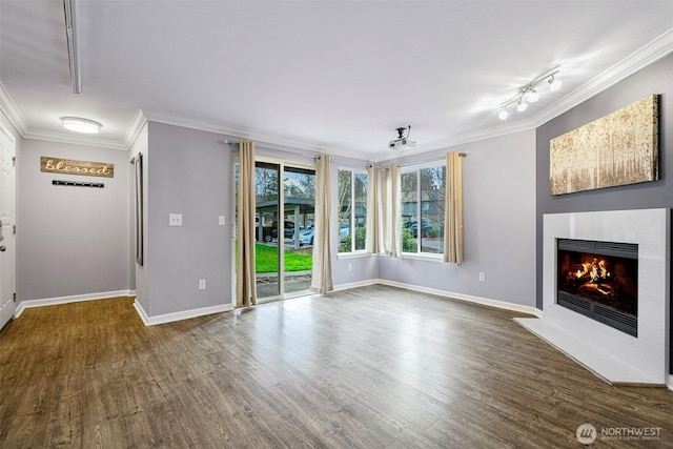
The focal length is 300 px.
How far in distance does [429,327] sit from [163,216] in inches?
144

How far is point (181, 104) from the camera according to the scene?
3586 millimetres

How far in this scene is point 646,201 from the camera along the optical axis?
8.42ft

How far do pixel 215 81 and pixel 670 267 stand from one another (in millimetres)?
4249

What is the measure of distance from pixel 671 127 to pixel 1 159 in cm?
663

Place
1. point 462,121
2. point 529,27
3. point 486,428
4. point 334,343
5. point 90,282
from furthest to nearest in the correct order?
point 90,282, point 462,121, point 334,343, point 529,27, point 486,428

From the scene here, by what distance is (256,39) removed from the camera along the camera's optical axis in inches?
91.0

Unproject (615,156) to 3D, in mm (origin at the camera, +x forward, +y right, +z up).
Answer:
(2830, 2614, 640)

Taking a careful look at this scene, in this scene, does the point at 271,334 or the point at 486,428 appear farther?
the point at 271,334

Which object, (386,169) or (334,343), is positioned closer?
(334,343)

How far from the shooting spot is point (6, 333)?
11.5 feet

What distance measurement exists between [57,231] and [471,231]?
6.62m

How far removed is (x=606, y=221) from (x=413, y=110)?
91.8 inches

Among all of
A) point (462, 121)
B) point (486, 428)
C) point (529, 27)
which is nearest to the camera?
point (486, 428)

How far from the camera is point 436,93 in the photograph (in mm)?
3303

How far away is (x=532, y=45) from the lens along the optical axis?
7.93 ft

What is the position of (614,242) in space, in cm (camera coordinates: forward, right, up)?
(285, 262, -17)

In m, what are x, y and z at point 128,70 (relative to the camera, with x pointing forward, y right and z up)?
(2.78, -1.91, 1.41)

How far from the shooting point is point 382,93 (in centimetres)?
329

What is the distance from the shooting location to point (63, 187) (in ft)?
16.0

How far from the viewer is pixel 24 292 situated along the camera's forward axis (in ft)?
14.9

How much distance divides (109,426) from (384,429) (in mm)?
1731
